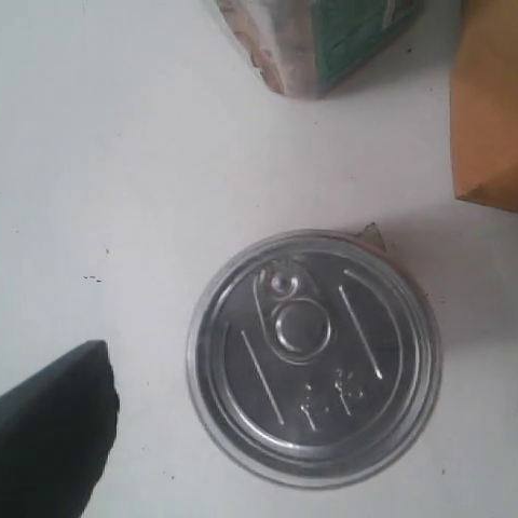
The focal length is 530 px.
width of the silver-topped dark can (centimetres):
7
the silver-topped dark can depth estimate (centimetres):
15
